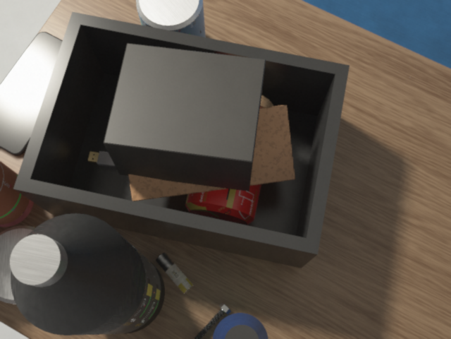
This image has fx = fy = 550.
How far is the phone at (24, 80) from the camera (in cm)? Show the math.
True span ≈ 16.0 cm
Opposite edges: (2, 148), (41, 32)
Apparent span = √((41 − 2)² + (148 − 32)²) = 122 px
Distance from the camera = focal length × true span / apparent span = 550 × 16.0 / 122 = 72.1 cm
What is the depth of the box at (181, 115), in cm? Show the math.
True span ≈ 13.5 cm
Opposite edges: (112, 106), (257, 125)
Apparent span = √((257 − 112)² + (125 − 106)²) = 146 px
Distance from the camera = focal length × true span / apparent span = 550 × 13.5 / 146 = 50.9 cm
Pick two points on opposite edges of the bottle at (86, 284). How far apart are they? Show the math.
True span ≈ 8.8 cm
Opposite edges: (85, 214), (88, 334)
Apparent span = √((88 − 85)² + (334 − 214)²) = 120 px
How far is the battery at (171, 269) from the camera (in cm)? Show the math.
True span ≈ 5.2 cm
Opposite edges: (159, 255), (189, 290)
Apparent span = √((189 − 159)² + (290 − 255)²) = 46 px
Distance from the camera = focal length × true span / apparent span = 550 × 5.2 / 46 = 62.2 cm
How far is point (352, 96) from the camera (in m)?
0.695
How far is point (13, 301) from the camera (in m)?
0.594
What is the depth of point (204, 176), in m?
0.547
